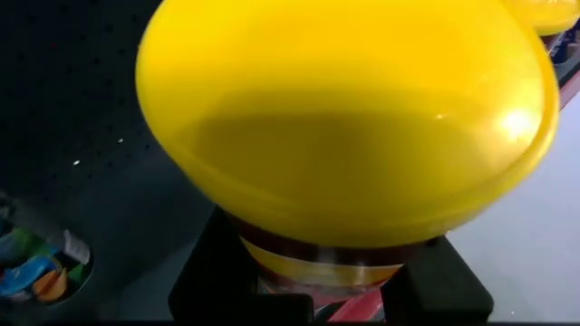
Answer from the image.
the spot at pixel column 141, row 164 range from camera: 14.6 in
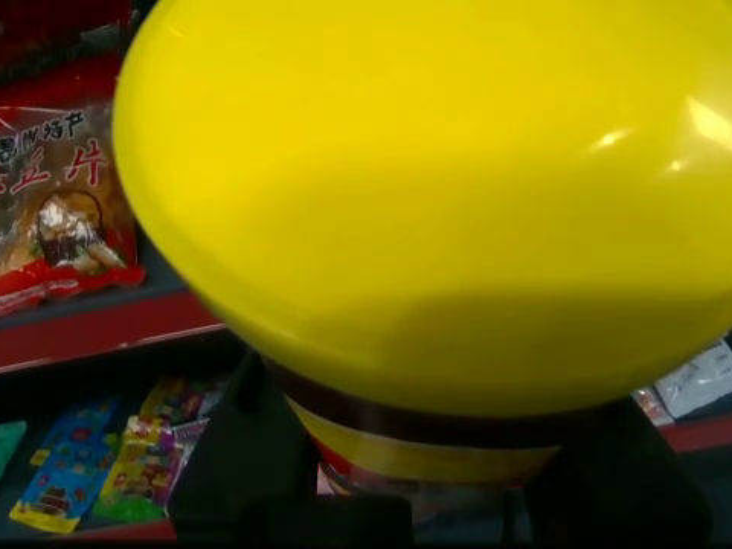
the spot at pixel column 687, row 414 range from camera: 26.3 in
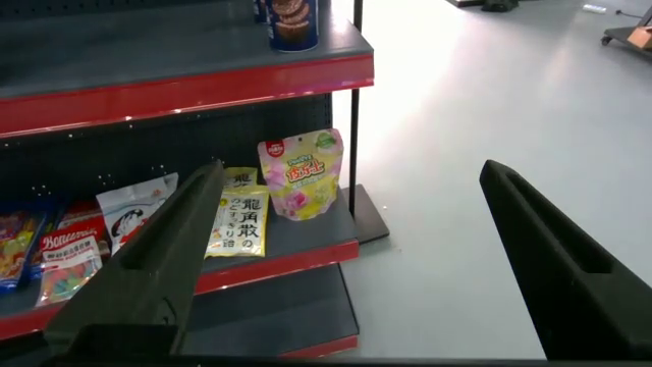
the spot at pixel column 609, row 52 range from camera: 94.3 in
